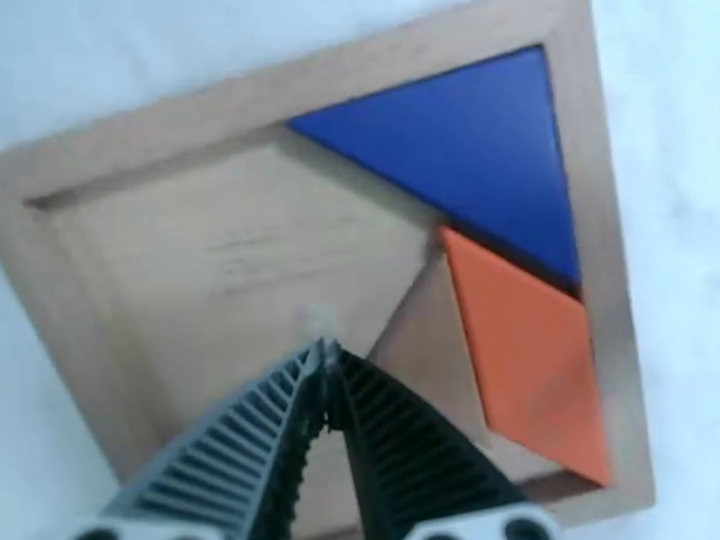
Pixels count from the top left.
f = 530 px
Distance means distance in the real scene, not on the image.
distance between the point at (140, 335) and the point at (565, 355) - 9.1 cm
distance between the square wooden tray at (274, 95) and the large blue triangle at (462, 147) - 3.6 cm
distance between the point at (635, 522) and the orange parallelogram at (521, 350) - 6.7 cm
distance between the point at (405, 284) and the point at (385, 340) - 1.3 cm
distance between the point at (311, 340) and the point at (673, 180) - 8.4 cm
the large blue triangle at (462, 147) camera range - 9.9 cm
